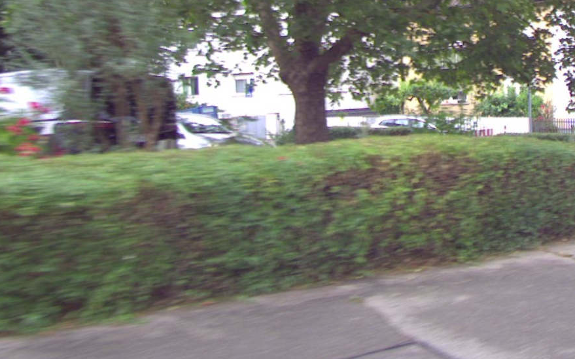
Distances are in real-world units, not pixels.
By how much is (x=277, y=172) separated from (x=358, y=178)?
31.1 inches

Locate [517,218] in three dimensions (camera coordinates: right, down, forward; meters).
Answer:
(2.25, 0.38, 6.15)

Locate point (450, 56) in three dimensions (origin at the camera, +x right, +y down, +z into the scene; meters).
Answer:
(3.86, -2.78, 14.86)

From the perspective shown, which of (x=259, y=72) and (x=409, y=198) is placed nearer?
(x=409, y=198)

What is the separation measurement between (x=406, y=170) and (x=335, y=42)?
635 cm

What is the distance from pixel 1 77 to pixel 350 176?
370 centimetres

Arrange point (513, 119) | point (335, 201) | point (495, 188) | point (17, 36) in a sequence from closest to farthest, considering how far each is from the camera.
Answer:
point (335, 201)
point (495, 188)
point (17, 36)
point (513, 119)

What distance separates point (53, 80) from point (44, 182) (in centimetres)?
219

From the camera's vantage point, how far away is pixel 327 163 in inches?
198

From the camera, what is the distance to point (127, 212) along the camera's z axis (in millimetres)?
4428

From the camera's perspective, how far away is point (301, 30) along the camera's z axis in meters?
10.2

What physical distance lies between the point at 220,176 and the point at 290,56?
7528 millimetres

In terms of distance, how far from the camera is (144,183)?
14.7ft

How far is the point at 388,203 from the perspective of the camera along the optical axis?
5265 millimetres

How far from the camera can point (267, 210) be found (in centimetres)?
485

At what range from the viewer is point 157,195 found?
4.51 m

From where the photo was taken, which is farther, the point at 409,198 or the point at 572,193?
the point at 572,193

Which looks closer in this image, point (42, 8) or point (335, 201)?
point (335, 201)

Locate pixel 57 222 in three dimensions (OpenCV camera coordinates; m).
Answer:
(-1.38, 0.24, 4.28)

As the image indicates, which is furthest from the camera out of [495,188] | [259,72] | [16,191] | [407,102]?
[407,102]

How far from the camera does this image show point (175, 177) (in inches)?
178

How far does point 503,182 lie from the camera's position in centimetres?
608

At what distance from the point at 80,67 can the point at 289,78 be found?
578 centimetres
